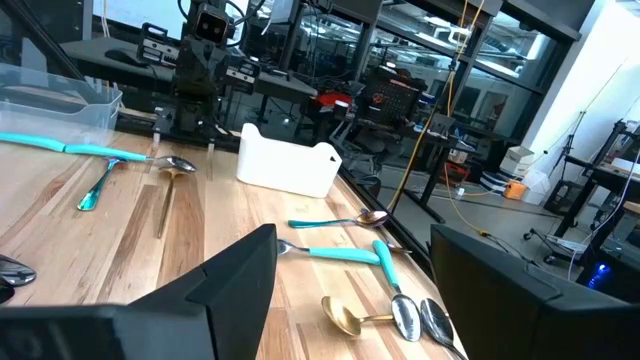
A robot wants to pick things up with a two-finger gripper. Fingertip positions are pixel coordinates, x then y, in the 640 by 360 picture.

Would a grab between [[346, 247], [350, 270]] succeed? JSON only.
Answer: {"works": true}

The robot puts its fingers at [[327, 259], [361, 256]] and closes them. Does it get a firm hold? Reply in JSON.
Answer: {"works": false, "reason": "too_narrow"}

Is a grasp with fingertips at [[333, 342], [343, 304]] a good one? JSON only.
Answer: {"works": true}

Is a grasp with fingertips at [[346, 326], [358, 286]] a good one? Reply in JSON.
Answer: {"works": false, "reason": "finger_hits_object"}

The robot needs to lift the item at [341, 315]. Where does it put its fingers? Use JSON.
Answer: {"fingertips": [[335, 350], [341, 298]]}

